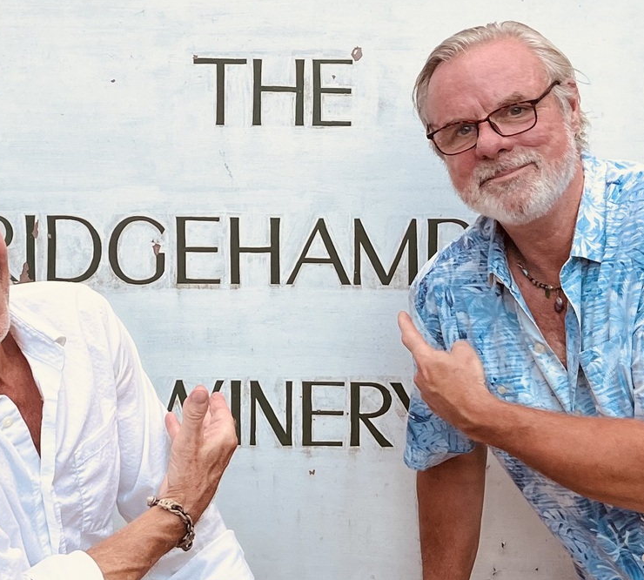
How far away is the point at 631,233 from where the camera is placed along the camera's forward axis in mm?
2109

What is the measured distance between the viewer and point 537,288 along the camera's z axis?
2.25 metres

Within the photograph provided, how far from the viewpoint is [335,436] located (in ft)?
9.28

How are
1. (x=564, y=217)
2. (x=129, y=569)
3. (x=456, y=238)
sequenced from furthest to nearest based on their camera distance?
(x=456, y=238), (x=564, y=217), (x=129, y=569)

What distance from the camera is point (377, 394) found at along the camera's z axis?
2826 millimetres

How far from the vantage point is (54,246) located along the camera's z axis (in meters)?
2.79

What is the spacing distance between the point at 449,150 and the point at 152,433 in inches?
27.6

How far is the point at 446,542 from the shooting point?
2418mm

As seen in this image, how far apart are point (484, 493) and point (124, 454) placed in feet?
2.93

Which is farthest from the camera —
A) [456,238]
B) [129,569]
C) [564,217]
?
[456,238]

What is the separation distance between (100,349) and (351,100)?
949 millimetres

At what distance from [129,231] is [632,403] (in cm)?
118

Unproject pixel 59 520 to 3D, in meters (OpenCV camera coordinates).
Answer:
(-0.40, 0.35, 1.95)

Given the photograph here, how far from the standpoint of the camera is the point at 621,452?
1.97 meters

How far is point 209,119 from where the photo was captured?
278cm

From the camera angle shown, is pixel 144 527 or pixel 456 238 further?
pixel 456 238

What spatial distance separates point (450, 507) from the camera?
243 cm

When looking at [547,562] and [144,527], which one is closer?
[144,527]

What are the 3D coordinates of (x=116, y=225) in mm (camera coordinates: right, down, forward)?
(-443, -139, 2789)

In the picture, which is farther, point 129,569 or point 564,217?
point 564,217

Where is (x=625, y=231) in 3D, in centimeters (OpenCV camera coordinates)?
(49, -9, 212)

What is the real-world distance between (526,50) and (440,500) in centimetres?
84

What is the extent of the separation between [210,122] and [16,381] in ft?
3.05
